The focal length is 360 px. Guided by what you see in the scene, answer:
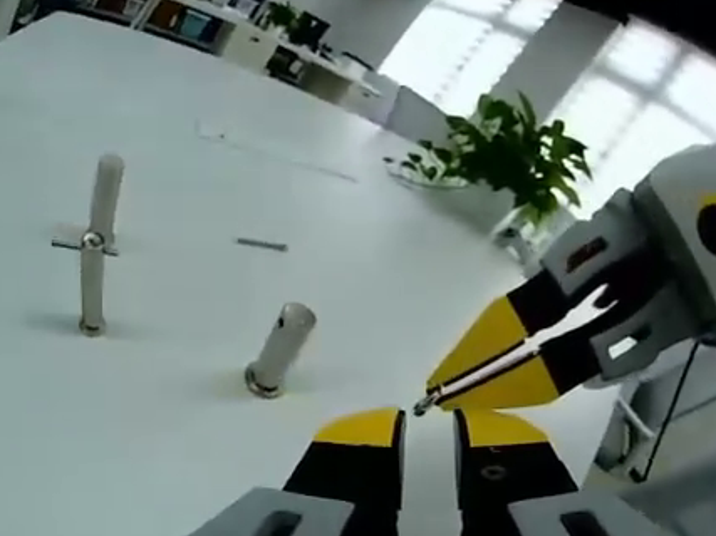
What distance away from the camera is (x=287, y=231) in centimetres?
37.1

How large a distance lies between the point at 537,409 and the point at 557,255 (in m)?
0.301

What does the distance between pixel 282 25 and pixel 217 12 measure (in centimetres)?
63.4

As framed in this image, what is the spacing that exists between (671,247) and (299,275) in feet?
0.942

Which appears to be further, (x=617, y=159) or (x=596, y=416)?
(x=617, y=159)

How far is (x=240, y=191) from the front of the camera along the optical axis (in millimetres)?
383

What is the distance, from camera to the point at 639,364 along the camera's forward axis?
11.6cm

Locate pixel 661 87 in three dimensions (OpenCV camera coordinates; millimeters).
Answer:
(2218, -1381, 1685)

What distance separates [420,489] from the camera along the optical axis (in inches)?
8.02

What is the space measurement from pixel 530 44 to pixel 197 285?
3.355m

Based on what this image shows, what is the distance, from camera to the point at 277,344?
7.42 inches

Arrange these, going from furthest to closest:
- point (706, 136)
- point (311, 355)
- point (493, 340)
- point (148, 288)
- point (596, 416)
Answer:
1. point (706, 136)
2. point (596, 416)
3. point (311, 355)
4. point (148, 288)
5. point (493, 340)

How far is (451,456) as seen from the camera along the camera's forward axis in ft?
0.792

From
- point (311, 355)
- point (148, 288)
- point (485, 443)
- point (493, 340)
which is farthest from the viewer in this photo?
point (311, 355)

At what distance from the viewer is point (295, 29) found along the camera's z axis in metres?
2.767

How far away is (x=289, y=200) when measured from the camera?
431mm

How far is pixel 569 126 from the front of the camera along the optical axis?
7.397 feet

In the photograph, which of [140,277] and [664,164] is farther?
[140,277]

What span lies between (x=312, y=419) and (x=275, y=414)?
2.5 centimetres

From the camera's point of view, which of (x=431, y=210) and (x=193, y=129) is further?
(x=431, y=210)

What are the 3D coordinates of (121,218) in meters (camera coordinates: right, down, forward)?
(-0.197, -0.037, 0.244)

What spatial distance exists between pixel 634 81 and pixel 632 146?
59.3cm

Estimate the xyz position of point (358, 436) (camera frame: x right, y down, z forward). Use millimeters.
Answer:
(-1, 46, 91)
